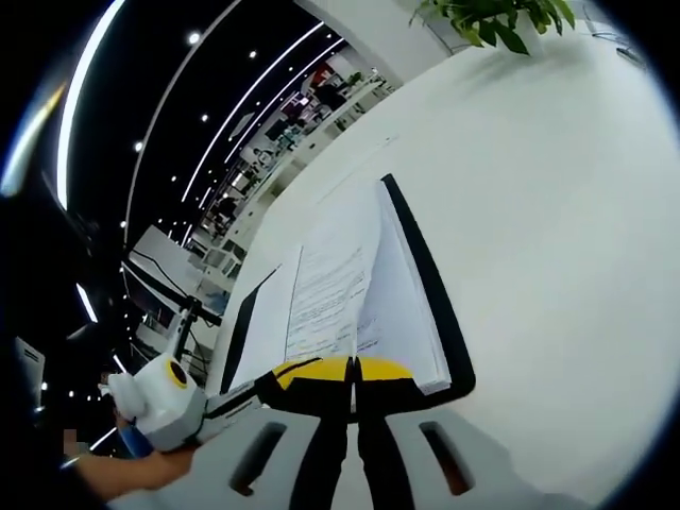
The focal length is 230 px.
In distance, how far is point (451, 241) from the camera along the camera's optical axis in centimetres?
18.5

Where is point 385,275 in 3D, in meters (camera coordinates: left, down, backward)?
(-0.035, 0.014, -0.212)

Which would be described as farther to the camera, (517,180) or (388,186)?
(388,186)

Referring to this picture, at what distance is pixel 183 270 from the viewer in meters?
3.760

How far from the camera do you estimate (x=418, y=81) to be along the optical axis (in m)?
0.664

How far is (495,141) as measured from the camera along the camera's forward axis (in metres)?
0.199

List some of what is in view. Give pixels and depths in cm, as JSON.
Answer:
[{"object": "folder", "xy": [425, 270], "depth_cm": 18.5}]

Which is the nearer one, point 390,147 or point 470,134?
point 470,134

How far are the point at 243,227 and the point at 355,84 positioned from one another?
14.229 ft

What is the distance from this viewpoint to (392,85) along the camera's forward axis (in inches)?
86.36

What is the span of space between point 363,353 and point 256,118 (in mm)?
7076

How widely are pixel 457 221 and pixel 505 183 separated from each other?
0.064m

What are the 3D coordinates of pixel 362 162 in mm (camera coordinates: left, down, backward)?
(-32, -223, -474)

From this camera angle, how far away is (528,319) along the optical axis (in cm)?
10.3

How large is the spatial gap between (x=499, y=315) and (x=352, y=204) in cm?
30.0

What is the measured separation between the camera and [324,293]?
0.270 metres

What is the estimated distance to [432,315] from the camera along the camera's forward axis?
154mm

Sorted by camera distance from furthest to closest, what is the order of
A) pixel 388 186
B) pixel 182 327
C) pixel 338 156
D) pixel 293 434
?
pixel 338 156 > pixel 182 327 > pixel 388 186 > pixel 293 434
